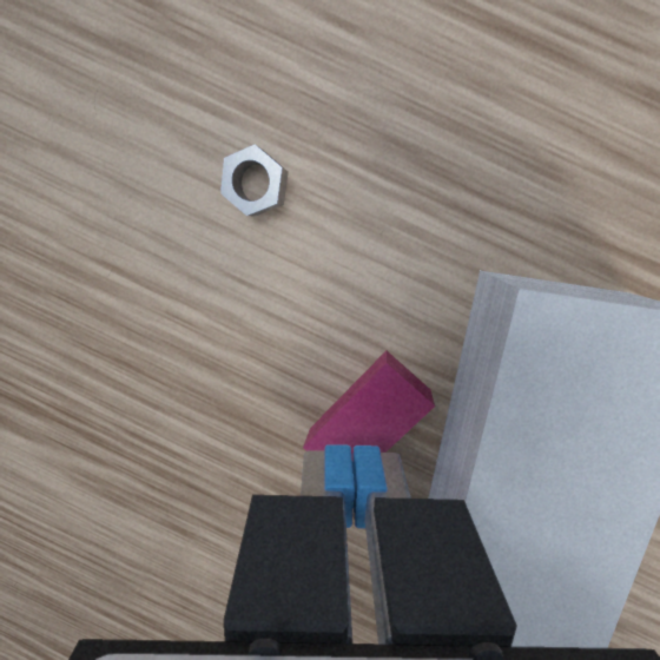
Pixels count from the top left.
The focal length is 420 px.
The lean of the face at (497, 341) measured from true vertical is 0 deg.
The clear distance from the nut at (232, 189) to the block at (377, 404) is 64 mm.
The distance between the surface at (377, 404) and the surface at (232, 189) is 87 mm.
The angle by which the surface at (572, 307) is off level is 0 deg.
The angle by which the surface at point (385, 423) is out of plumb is 90 deg.
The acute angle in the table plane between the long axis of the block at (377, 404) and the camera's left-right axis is 49 deg.
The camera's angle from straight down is 15 deg.
